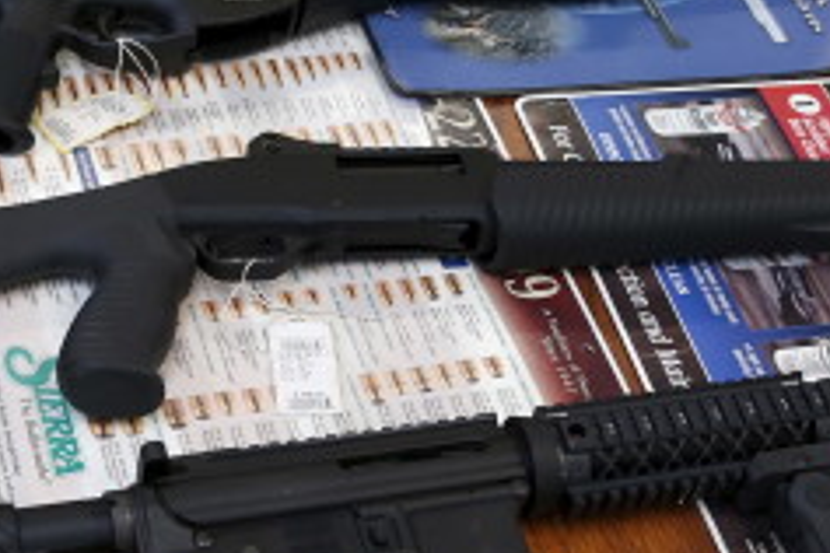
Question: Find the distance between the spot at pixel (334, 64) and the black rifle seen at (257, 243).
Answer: I'd say 0.22 meters.

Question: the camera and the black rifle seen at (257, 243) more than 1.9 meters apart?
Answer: no

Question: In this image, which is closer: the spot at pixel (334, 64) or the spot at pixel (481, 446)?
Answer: The nearer one is the spot at pixel (481, 446).

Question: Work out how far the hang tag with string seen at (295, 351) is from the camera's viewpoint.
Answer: About 1.34 meters.

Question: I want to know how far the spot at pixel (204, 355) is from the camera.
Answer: Depth: 1.33 meters.

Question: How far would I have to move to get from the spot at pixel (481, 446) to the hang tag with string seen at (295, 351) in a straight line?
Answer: 0.15 meters or so.

